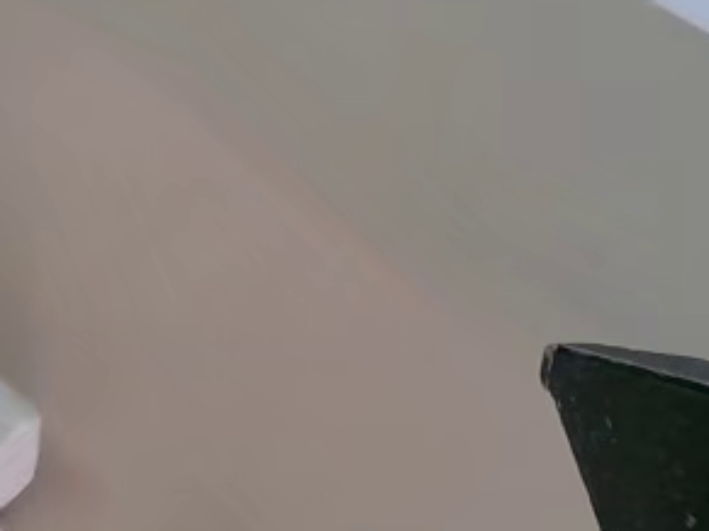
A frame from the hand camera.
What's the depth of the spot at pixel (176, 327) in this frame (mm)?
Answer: Approximately 329 mm
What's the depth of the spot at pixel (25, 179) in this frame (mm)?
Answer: Approximately 350 mm
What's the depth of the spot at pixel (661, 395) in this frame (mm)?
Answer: Approximately 87 mm
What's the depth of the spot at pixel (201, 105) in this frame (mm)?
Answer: Approximately 425 mm
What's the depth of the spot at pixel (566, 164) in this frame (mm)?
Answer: Approximately 505 mm
